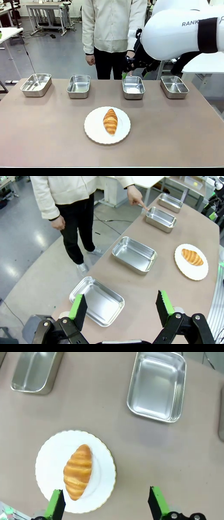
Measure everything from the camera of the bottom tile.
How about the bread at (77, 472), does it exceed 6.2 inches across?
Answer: No
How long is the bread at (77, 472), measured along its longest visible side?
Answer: 5 inches
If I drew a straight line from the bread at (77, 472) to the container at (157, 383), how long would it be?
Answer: 12 inches
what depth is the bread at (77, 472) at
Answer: 14 inches
